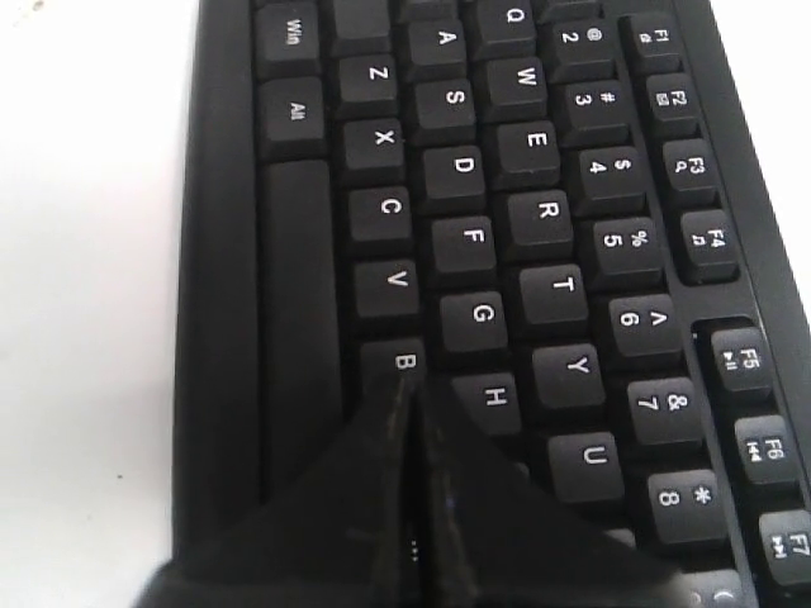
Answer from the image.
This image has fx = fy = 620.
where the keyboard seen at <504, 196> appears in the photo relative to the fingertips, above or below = above
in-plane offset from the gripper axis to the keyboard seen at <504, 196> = 2.3 cm right, 3.9 cm up
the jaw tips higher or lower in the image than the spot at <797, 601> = higher
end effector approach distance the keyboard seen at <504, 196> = 4.7 cm
